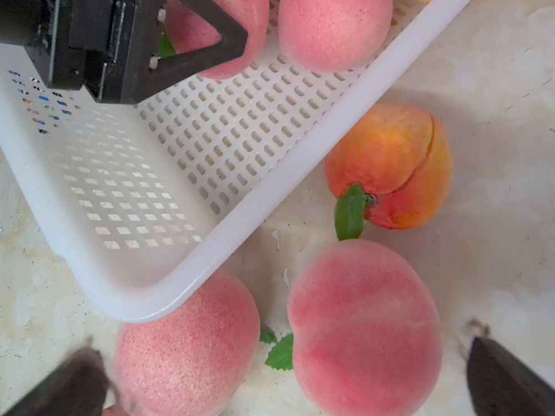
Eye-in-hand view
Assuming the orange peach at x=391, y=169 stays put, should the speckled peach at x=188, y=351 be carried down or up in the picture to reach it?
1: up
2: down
1
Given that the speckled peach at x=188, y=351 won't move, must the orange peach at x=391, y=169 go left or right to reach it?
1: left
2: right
1
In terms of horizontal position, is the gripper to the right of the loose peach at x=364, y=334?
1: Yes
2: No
2
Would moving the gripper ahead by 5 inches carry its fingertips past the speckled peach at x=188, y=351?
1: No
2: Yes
2
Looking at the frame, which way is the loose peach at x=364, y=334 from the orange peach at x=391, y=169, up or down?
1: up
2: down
2
